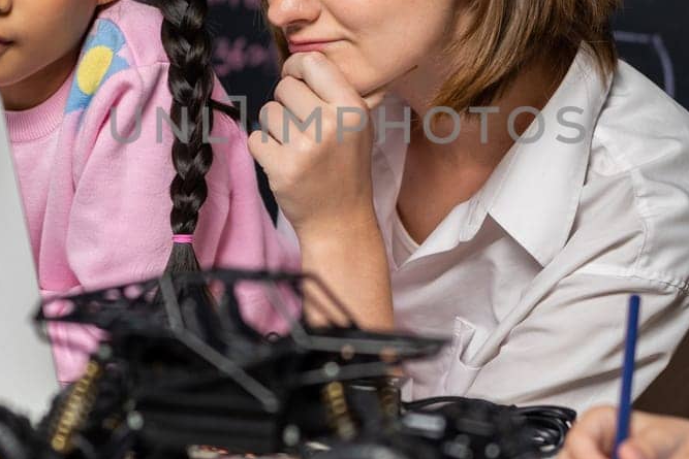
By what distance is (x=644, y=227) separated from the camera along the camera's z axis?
151 cm

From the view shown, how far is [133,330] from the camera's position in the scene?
88cm

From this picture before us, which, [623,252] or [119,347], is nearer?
[119,347]

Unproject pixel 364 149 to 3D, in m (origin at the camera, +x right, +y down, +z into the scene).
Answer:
(0.02, -0.07, 1.54)

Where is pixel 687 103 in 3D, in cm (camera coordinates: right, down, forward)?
(50, -19, 245)

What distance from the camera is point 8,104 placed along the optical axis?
5.41 feet

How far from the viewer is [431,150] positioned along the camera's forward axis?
1737 millimetres

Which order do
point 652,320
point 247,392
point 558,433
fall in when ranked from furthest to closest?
point 652,320 > point 558,433 > point 247,392

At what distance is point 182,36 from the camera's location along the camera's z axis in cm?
157

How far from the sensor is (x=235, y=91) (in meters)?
3.16

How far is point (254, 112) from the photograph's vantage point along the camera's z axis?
3061 mm

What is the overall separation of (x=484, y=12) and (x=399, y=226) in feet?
0.87

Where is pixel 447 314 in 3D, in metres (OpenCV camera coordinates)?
(0.10, 0.08, 1.67)

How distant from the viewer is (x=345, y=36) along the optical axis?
152 centimetres

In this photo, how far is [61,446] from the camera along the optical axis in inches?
35.7

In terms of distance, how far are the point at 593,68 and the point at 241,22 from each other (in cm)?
156

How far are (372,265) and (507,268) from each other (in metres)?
0.17

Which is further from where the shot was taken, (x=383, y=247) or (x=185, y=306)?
(x=383, y=247)

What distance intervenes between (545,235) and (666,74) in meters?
0.99

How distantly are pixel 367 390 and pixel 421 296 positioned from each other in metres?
0.74

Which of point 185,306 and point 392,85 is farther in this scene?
point 392,85

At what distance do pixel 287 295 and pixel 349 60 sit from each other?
36 centimetres

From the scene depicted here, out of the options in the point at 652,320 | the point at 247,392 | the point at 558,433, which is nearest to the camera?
the point at 247,392
